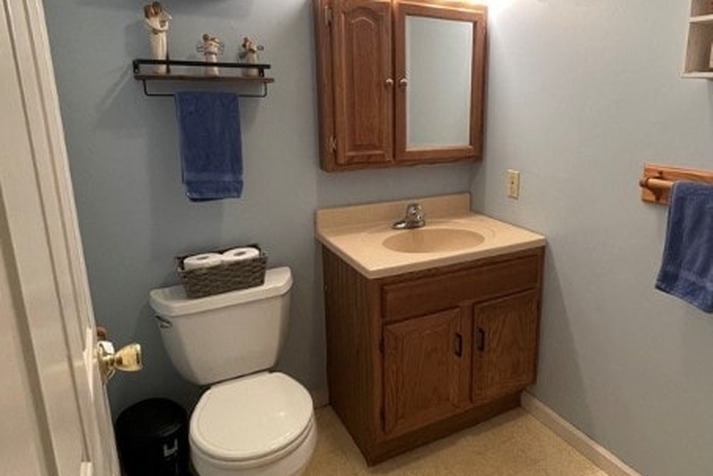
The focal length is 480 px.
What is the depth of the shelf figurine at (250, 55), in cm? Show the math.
Edges: (249, 37), (251, 78)
Actual size ≈ 15.2 cm
Size in pixels = √((251 − 249)² + (78 − 37)²) = 41 px
Depth = focal length × actual size / size in pixels = 480 × 15.2 / 41 = 178.0 cm
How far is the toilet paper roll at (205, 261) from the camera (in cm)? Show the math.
Edges: (182, 264), (222, 257)
Actual size ≈ 14.4 cm
Size in pixels = √((222 − 182)² + (264 − 257)²) = 41 px
Depth = focal length × actual size / size in pixels = 480 × 14.4 / 41 = 168.6 cm
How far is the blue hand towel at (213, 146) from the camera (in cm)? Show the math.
Edges: (206, 90), (215, 202)
Actual size ≈ 40.1 cm
Size in pixels = √((215 − 206)² + (202 − 90)²) = 112 px
Depth = focal length × actual size / size in pixels = 480 × 40.1 / 112 = 171.9 cm
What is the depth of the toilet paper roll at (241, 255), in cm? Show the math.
Edges: (222, 257), (261, 252)
Actual size ≈ 14.3 cm
Size in pixels = √((261 − 222)² + (257 − 252)²) = 39 px
Depth = focal length × actual size / size in pixels = 480 × 14.3 / 39 = 176.0 cm
